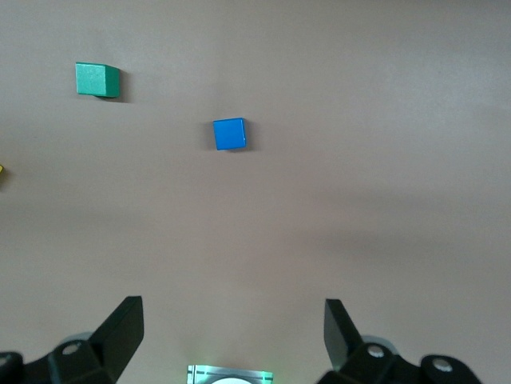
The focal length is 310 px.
> What is the distance that the fingertips are from the blue block?
A. 39 cm B. 72 cm
A
